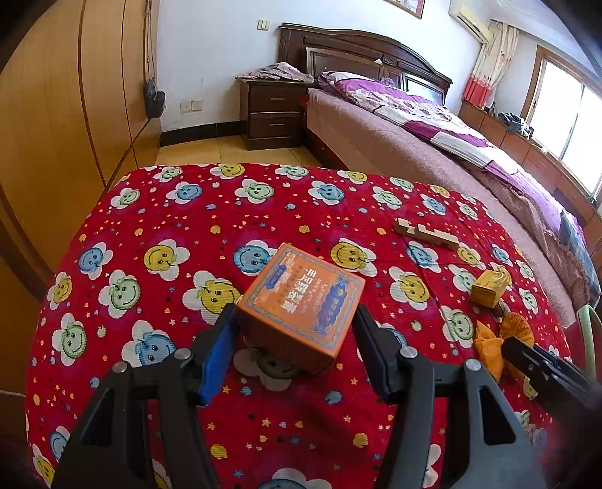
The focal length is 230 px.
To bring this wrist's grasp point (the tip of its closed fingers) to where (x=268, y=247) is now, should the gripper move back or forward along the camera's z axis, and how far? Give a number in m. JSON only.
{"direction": "forward", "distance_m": 0.045}

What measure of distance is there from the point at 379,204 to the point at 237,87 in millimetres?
1734

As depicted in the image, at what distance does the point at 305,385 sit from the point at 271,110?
1.594m

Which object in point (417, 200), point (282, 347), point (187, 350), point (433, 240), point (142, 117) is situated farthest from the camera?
point (142, 117)

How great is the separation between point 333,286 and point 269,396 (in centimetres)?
6.9

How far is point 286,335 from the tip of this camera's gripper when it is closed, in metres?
0.042

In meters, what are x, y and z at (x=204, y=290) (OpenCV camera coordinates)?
(-0.062, 0.027, 0.144)

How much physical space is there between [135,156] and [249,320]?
114.7 centimetres

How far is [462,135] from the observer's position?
110.9 cm

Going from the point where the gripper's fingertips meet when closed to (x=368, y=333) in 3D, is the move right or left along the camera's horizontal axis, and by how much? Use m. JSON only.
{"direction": "right", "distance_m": 0.030}

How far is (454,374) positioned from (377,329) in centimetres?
4.0

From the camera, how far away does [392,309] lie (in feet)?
0.498

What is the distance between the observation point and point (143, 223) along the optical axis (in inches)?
6.94

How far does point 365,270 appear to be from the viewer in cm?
17.0

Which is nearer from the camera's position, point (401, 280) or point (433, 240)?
point (401, 280)

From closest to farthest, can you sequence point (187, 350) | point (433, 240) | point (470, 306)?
point (187, 350), point (470, 306), point (433, 240)

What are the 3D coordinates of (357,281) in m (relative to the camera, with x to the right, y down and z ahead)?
(0.029, 0.016, 0.109)

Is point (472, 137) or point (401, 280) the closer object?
point (401, 280)

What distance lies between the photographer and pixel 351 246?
0.185 m

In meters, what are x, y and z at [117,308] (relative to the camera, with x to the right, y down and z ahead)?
(-0.125, 0.041, 0.120)

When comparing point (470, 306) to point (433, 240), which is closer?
point (470, 306)

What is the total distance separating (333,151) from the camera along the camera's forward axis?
122.7 centimetres

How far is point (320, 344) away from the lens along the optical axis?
0.087 m

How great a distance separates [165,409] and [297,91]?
5.454 feet

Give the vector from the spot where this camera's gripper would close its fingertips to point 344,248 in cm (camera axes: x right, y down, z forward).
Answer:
(3.7, -3.5, 5.3)

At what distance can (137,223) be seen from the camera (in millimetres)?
176

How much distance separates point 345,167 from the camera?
117.6 cm
